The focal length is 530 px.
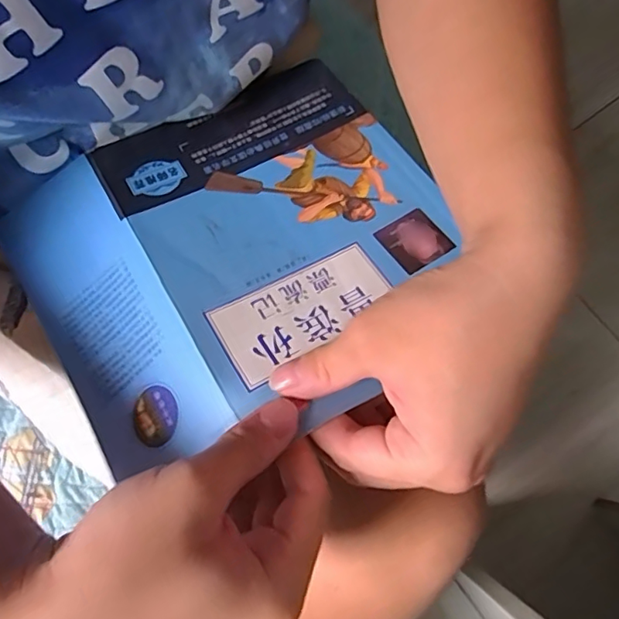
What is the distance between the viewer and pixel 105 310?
0.290 meters

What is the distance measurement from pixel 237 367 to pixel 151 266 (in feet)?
0.252

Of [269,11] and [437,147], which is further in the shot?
[269,11]

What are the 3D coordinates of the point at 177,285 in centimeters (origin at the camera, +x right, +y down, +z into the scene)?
(-6.9, -1.3, 27.5)

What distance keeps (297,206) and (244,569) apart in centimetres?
19.3

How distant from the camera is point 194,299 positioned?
0.891 ft

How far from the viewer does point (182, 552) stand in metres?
0.176

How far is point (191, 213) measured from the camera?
301mm

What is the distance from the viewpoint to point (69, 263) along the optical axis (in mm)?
307

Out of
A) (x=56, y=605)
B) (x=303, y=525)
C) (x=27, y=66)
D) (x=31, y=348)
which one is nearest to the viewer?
(x=56, y=605)

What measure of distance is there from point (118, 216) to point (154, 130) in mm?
71

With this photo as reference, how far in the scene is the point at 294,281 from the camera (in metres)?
0.281

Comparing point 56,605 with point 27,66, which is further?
point 27,66

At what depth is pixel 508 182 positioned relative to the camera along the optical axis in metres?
0.207

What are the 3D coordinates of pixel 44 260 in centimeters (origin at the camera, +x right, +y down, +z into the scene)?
(-15.9, -3.0, 31.2)

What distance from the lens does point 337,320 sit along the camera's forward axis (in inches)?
10.51

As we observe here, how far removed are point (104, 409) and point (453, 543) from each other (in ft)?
0.630

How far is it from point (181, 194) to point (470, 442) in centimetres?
21.3

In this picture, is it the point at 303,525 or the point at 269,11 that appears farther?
the point at 269,11

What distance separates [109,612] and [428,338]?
0.451 ft

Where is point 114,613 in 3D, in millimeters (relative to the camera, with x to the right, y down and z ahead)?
(-62, 96, 168)

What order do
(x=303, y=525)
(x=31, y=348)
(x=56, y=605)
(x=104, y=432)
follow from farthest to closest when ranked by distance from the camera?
(x=31, y=348)
(x=104, y=432)
(x=303, y=525)
(x=56, y=605)

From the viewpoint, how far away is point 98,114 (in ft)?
0.886
